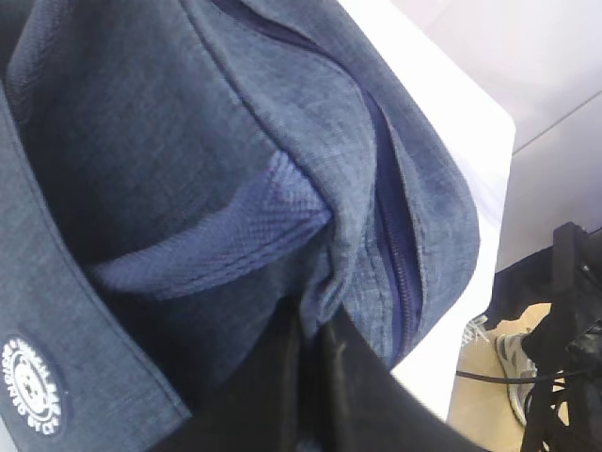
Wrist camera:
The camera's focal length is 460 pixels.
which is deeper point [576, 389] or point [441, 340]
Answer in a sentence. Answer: Point [576, 389] is the more distant one.
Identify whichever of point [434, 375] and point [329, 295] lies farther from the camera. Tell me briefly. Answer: Probably point [434, 375].
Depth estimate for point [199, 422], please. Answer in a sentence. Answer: The depth is 0.067 m.
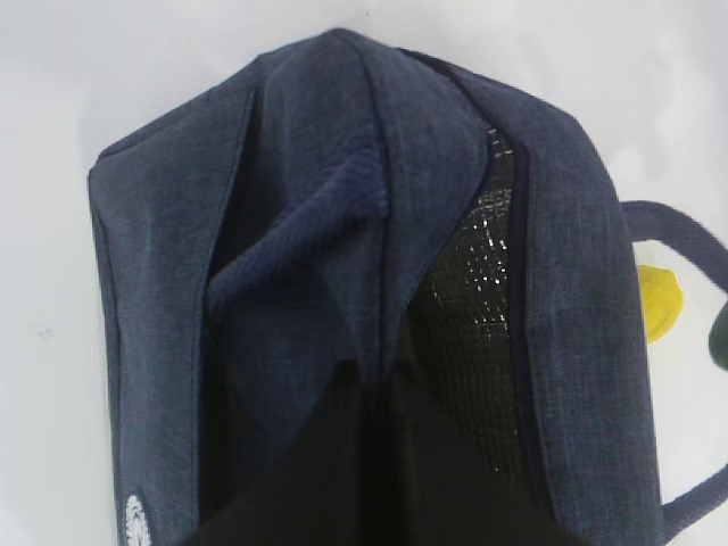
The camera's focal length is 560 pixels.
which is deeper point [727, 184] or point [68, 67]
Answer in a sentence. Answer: Point [727, 184] is the more distant one.
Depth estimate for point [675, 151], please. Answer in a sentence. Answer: The depth is 0.471 m.
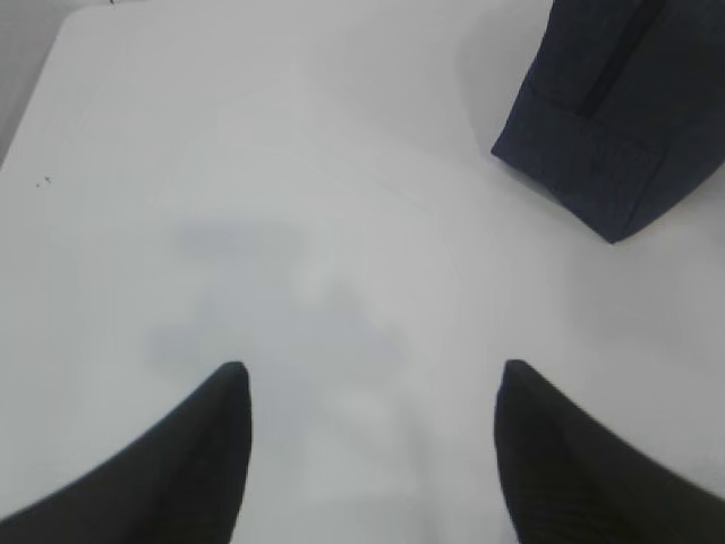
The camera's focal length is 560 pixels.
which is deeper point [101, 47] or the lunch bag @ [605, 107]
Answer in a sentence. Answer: Point [101, 47] is the more distant one.
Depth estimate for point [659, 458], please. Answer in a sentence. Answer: The depth is 0.329 m.
